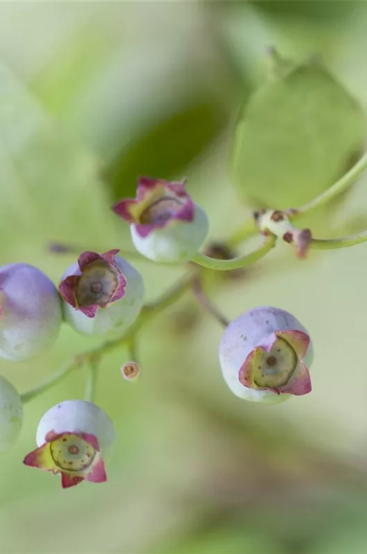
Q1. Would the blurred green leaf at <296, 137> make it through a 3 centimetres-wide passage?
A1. yes

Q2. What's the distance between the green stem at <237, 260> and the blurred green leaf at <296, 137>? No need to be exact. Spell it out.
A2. four centimetres

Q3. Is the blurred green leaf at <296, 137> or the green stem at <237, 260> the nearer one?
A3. the green stem

